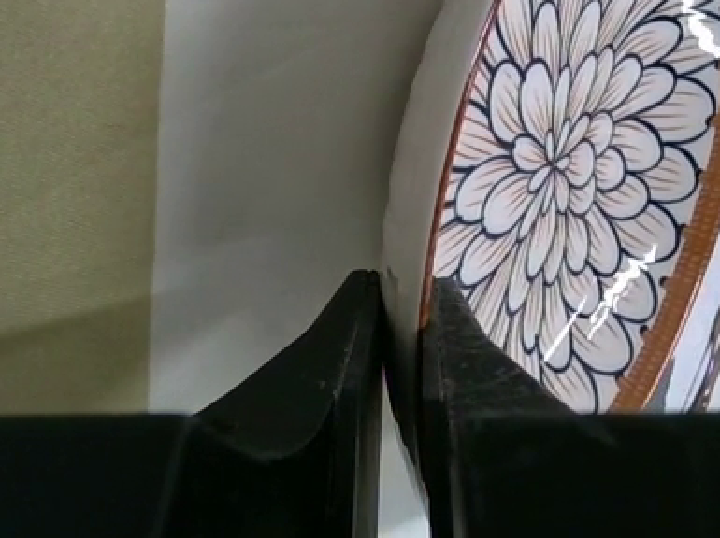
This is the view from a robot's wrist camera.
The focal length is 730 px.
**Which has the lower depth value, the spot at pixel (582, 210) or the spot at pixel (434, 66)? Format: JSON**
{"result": "spot at pixel (434, 66)"}

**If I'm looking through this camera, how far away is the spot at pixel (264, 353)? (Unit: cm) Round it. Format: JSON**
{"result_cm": 15}

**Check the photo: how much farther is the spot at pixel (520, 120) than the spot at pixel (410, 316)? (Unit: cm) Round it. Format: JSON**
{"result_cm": 6}

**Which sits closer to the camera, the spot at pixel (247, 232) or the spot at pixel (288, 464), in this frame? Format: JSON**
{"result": "spot at pixel (288, 464)"}

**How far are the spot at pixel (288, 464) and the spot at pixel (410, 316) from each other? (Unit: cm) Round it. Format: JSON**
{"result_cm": 7}

